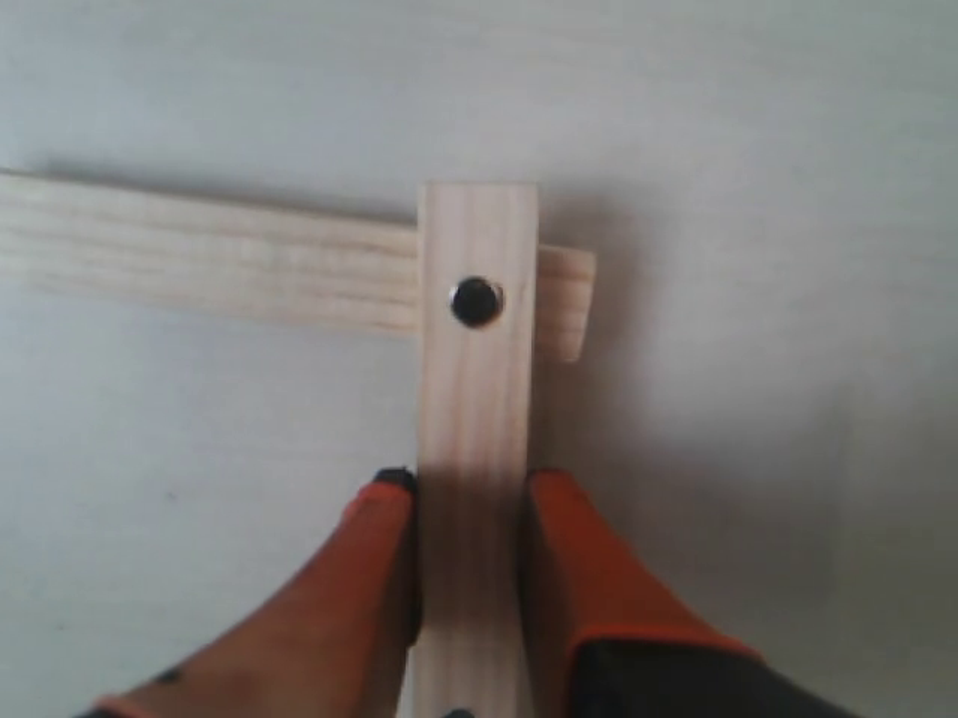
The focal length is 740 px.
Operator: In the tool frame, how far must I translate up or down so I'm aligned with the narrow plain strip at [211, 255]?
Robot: up by 4.1 centimetres
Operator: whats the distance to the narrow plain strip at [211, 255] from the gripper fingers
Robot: 6.2 centimetres
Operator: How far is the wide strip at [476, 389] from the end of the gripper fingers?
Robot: 2.7 centimetres
